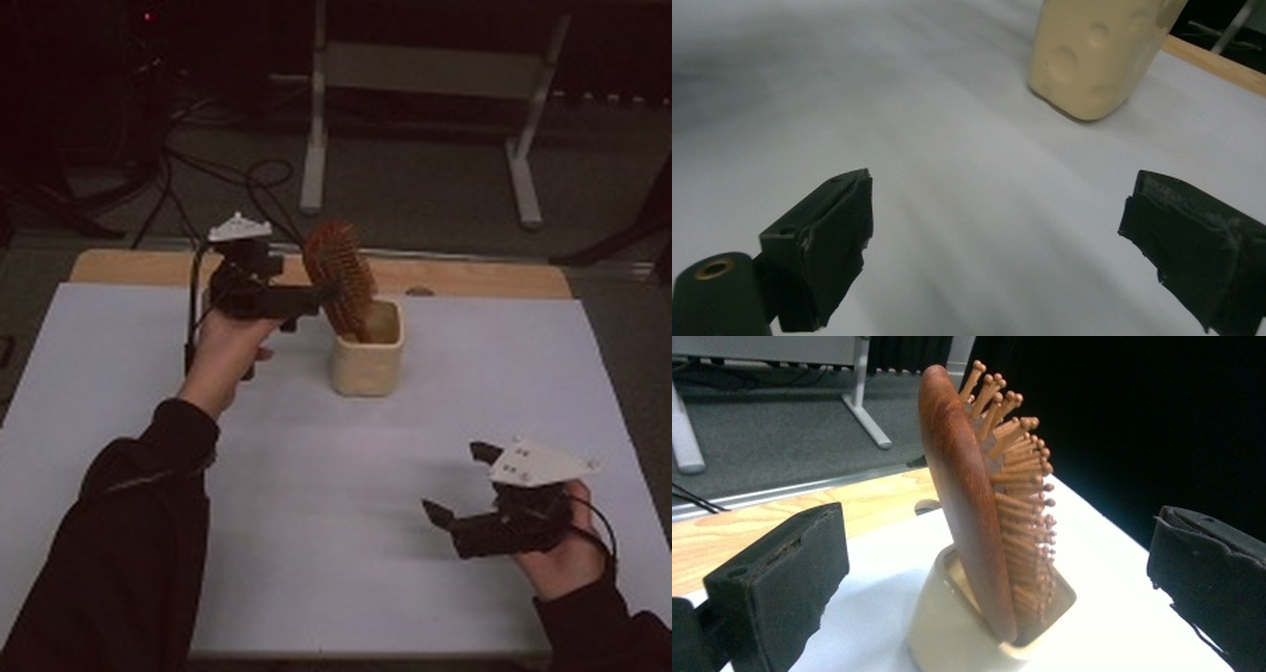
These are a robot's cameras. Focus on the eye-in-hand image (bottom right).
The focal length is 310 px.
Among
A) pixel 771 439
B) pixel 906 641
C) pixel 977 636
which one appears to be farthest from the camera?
pixel 771 439

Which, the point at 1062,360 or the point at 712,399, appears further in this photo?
the point at 712,399

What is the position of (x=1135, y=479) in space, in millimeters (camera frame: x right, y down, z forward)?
(416, -63, 759)

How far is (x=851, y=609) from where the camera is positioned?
259 mm

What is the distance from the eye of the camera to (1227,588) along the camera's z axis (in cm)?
6.6

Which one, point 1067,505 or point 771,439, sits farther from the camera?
point 771,439

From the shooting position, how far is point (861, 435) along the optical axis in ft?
5.115

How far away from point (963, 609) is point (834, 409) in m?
1.741

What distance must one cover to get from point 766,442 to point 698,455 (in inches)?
10.23

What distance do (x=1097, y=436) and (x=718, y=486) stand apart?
1283 millimetres

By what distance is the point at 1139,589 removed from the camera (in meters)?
0.394

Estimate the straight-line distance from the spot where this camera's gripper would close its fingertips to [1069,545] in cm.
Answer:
33.0

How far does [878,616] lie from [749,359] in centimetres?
153.3

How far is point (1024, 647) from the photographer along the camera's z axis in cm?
16.2

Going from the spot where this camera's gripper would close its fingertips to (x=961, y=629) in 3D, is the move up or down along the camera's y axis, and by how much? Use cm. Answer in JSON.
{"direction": "down", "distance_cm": 6.4}

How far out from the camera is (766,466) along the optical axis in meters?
1.205

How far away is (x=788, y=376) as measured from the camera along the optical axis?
172.7 centimetres

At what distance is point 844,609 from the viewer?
10.13 inches

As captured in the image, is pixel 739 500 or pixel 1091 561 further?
pixel 739 500

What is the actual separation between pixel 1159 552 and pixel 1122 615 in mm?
319

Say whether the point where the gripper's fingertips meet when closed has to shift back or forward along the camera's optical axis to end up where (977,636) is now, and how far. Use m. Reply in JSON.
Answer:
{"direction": "forward", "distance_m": 0.052}

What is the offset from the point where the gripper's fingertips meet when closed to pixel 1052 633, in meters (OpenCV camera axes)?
(0.038, 0.067, 0.060)

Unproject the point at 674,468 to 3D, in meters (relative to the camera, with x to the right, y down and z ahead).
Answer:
(-1.038, -0.127, 1.064)

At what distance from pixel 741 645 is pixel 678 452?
55.59 inches

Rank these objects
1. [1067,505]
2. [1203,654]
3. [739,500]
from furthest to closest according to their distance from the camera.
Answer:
[739,500]
[1067,505]
[1203,654]

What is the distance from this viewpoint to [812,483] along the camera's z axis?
1.215 m

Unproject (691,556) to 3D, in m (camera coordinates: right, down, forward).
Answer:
(-0.239, 0.045, 0.259)
